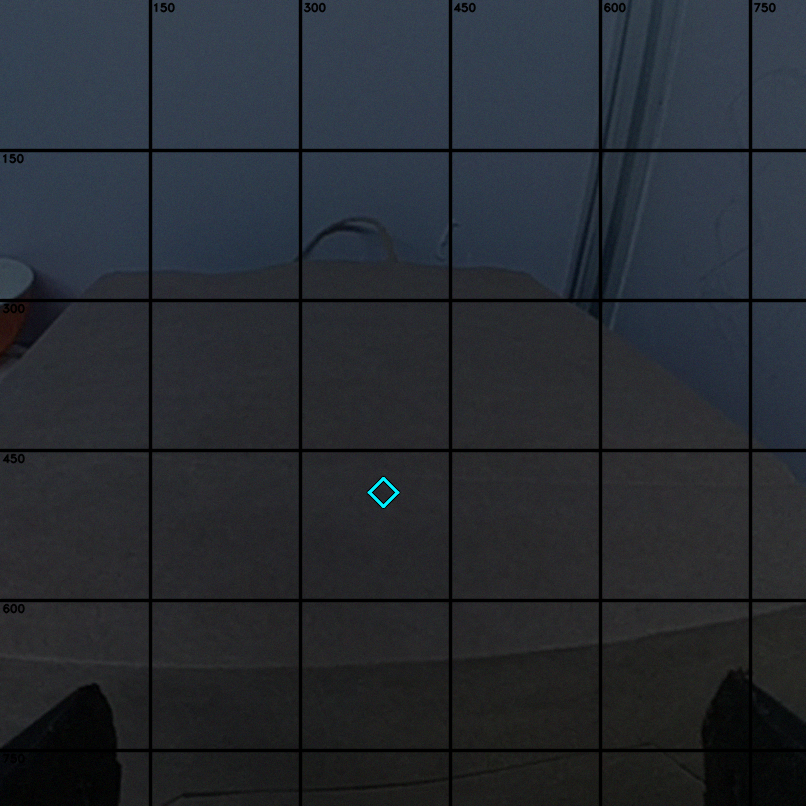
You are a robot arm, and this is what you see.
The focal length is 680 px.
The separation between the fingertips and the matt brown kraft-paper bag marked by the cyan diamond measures 2.6 inches.
